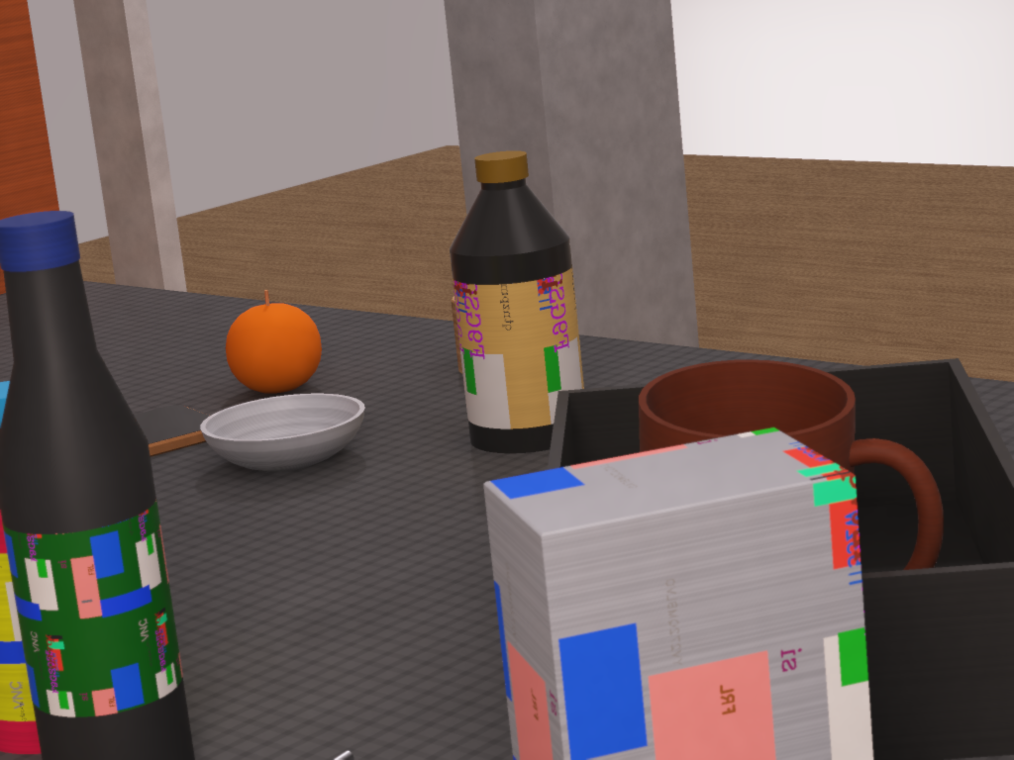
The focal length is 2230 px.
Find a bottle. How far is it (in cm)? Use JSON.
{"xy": [514, 310], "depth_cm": 126.7}
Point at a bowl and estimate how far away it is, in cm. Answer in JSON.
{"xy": [284, 424], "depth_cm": 135.6}
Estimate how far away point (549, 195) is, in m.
3.625
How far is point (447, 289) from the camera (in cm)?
526.1
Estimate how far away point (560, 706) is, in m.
0.672
